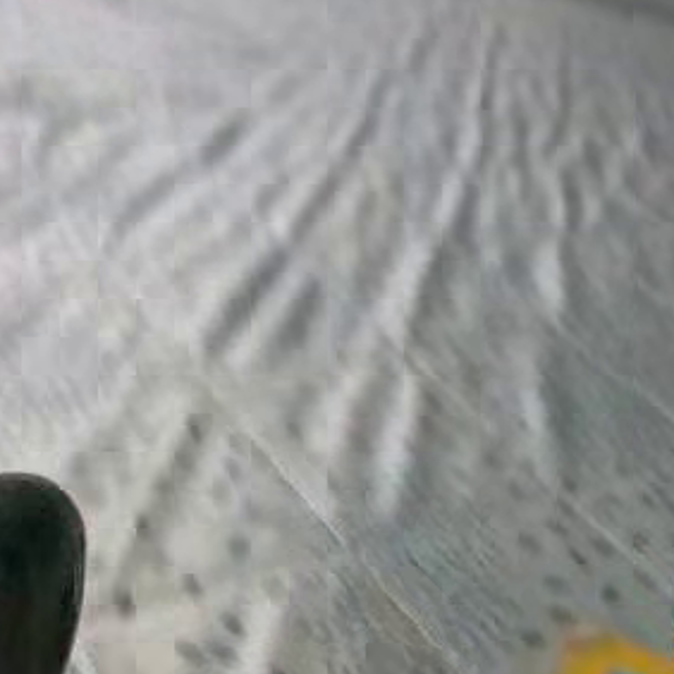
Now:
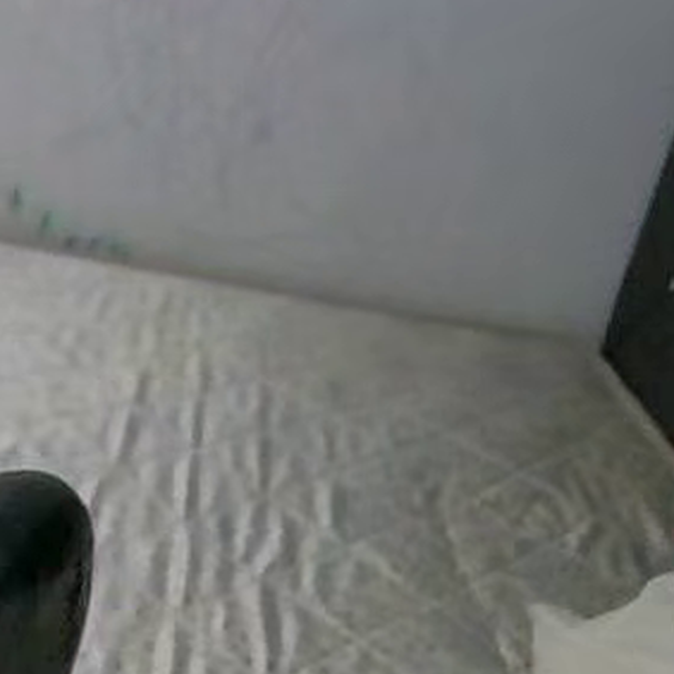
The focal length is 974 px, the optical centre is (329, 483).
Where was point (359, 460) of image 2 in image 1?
[673, 117]
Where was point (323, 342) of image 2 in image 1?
[633, 38]
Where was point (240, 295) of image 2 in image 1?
out of view
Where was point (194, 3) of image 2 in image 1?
out of view
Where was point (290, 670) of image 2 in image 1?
[592, 231]
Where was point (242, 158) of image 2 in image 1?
out of view
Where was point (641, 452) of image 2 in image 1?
out of view
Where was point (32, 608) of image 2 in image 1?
on the gripper
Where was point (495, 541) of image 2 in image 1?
out of view
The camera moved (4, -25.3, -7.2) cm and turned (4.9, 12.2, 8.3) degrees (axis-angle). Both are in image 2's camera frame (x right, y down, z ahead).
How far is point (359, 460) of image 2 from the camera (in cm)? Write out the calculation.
Same point in image 1: (673, 117)
Lens distortion: small
With the camera's turn undone = (673, 117) rotated by (-4.9, -12.2, -8.3) degrees = (402, 195)
Parallax in y = 195 - 460 = -265 px
Pixels from centre = 195 - 483 = -288 px
Depth = (focal length * move down - pixels from centre * move ahead) / parallax = (974 * (-25.3) - (-288) * (-7.2)) / (-265) = (-24642.2 - 2073.6) / (-265) = -26715.8 / (-265) = 100.8 cm
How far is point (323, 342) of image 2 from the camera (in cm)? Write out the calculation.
Same point in image 1: (633, 38)
Lens distortion: small
With the camera's turn undone = (633, 38) rotated by (-4.9, -12.2, -8.3) degrees = (355, 127)
Parallax in y = 127 - 342 = -215 px
Pixels from centre = 127 - 483 = -356 px
Depth = (focal length * move down - pixels from centre * move ahead) / parallax = (974 * (-25.3) - (-356) * (-7.2)) / (-215) = (-24642.2 - 2563.2) / (-215) = -27205.4 / (-215) = 126.5 cm
